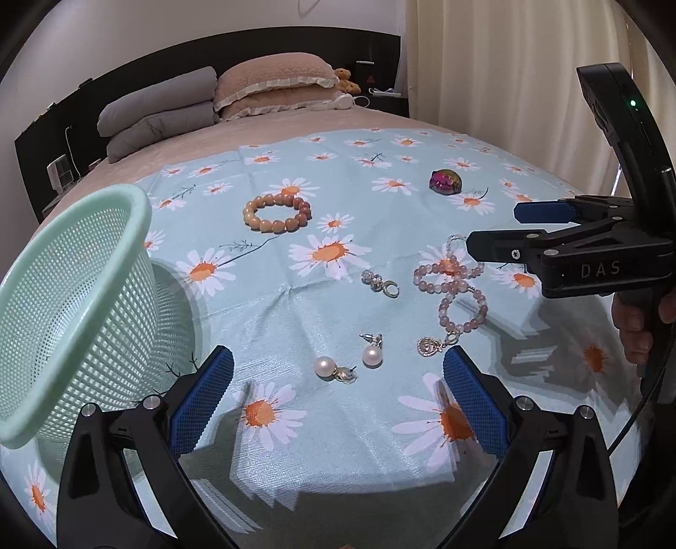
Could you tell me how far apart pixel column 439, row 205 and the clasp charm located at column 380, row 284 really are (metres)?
approx 0.147 metres

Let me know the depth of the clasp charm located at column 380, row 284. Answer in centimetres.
About 18.2 centimetres from the camera.

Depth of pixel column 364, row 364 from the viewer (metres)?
Pixel column 364, row 364 sits about 0.137 metres away.

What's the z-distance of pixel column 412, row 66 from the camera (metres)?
Somewhere near 1.169 metres.

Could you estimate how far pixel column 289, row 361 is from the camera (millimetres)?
I'd estimate 136 millimetres.

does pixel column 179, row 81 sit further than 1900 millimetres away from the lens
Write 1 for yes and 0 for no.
0

